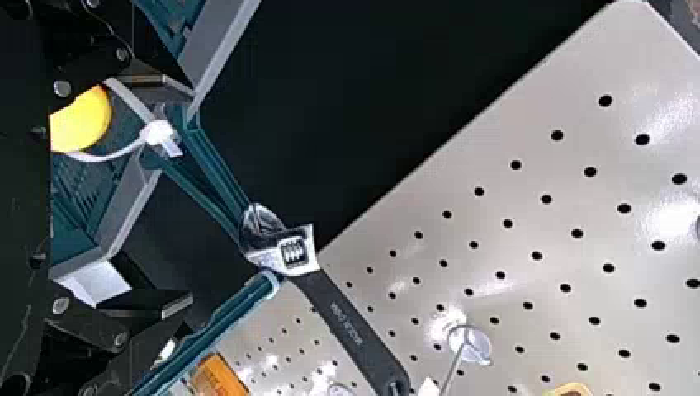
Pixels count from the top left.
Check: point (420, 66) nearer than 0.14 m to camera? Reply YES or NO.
NO.

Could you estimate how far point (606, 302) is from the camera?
0.231 m.

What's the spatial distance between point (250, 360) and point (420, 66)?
0.387 m.

